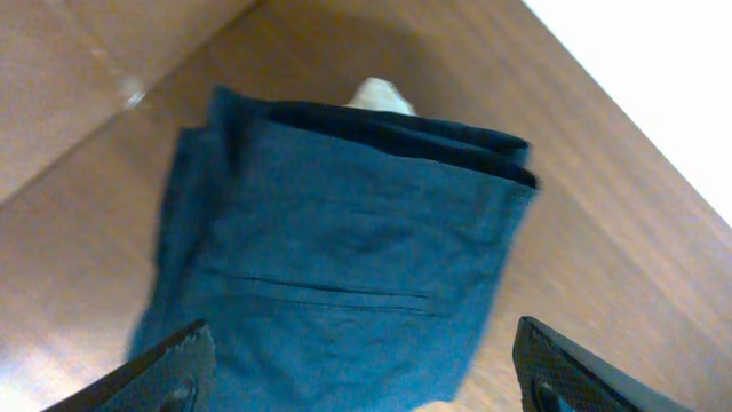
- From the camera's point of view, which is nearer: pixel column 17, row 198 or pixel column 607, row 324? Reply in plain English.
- Pixel column 17, row 198, it seems.
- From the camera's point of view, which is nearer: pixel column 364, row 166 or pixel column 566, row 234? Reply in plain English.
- Pixel column 364, row 166, it seems.
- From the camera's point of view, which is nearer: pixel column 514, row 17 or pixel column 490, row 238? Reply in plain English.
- Pixel column 490, row 238, it seems.
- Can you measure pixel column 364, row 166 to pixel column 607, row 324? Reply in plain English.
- Roughly 15.1 inches in a straight line.
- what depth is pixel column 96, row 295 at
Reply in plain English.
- Pixel column 96, row 295 sits about 12.6 inches away.
